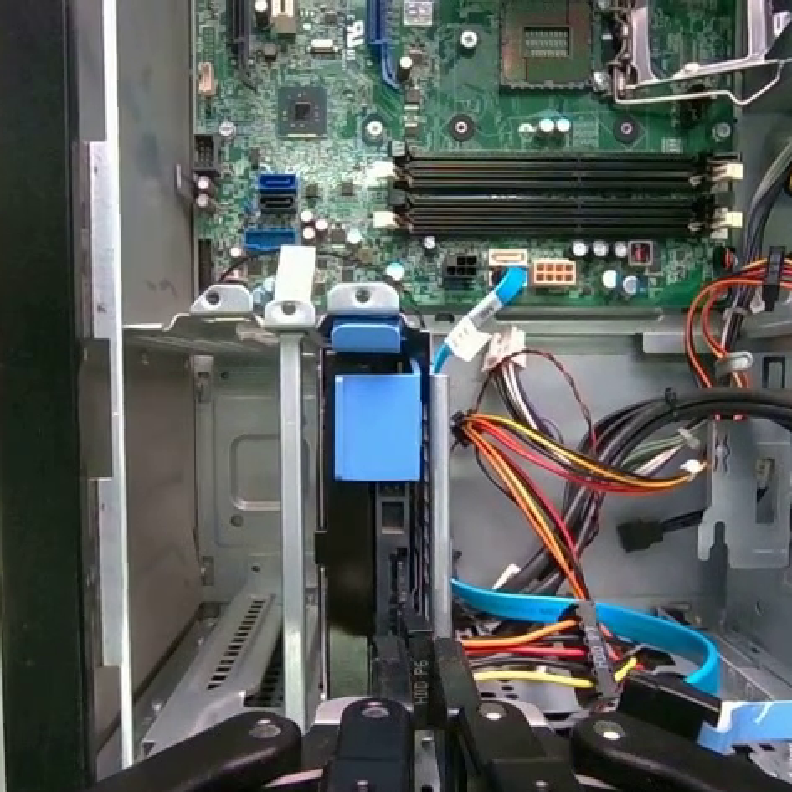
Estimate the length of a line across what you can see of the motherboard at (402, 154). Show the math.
Actual size ≈ 23.7 cm
Edges: (196, 154), (730, 154)
Size in pixels = 730 - 196 = 534 px
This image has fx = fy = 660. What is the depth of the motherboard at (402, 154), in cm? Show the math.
Depth = focal length * actual size / size in pixels = 660 * 23.7 / 534 = 29.3 cm
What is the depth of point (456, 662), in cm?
13.3
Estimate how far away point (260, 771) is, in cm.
9.5
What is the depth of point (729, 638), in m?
0.300
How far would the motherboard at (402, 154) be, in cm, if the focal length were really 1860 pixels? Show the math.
Depth = focal length * actual size / size in pixels = 1860 * 23.7 / 534 = 82.6 cm
